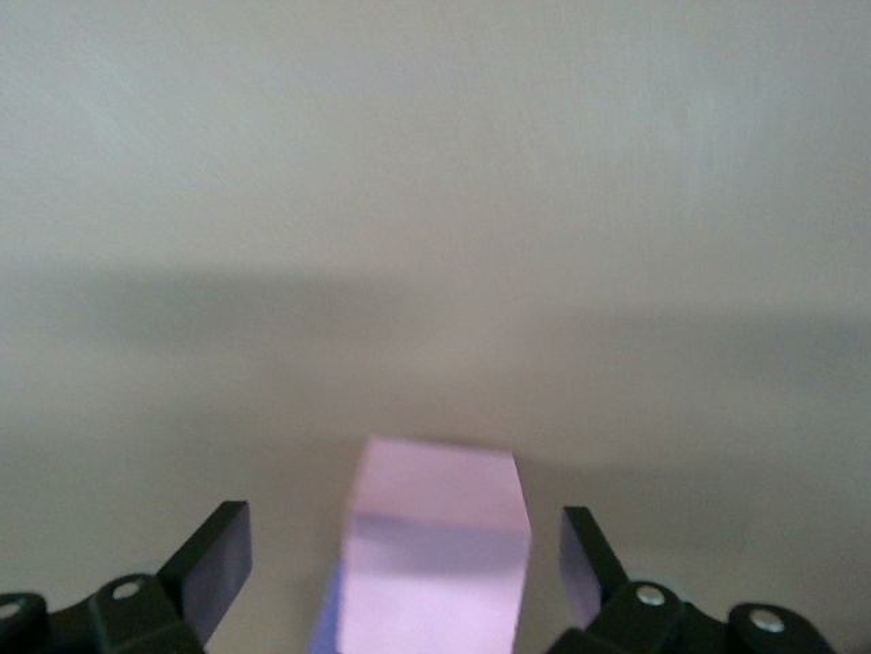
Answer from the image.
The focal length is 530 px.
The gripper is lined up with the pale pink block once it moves 1 cm right and 0 cm down.
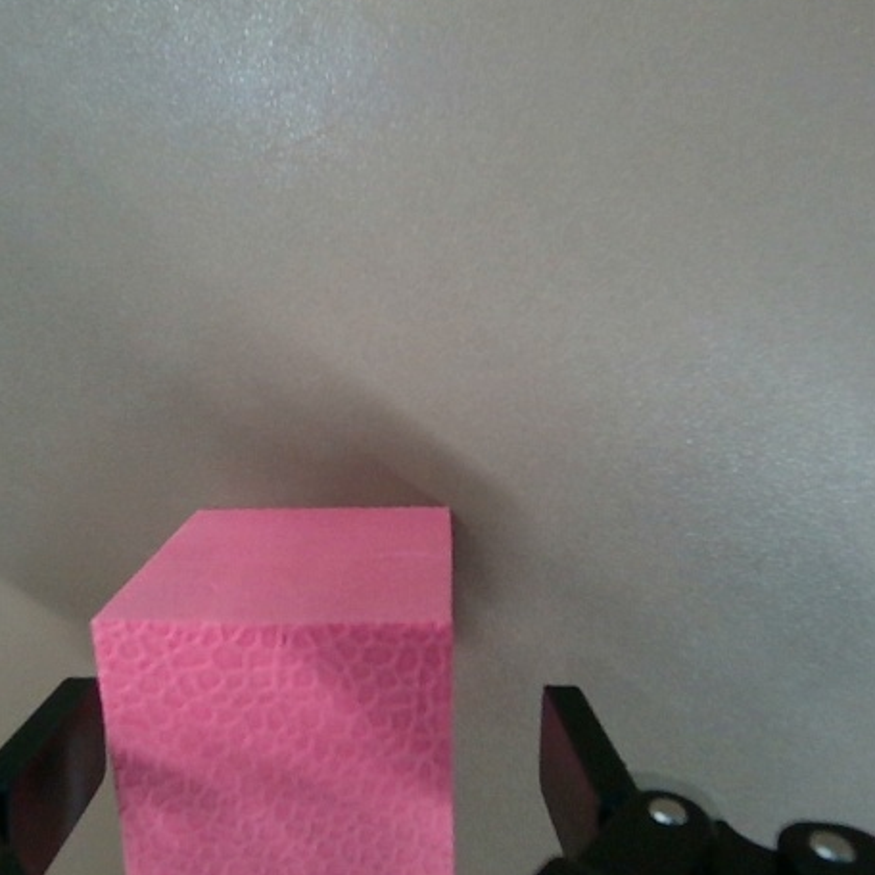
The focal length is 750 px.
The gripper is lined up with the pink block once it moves 0 cm left and 3 cm up.
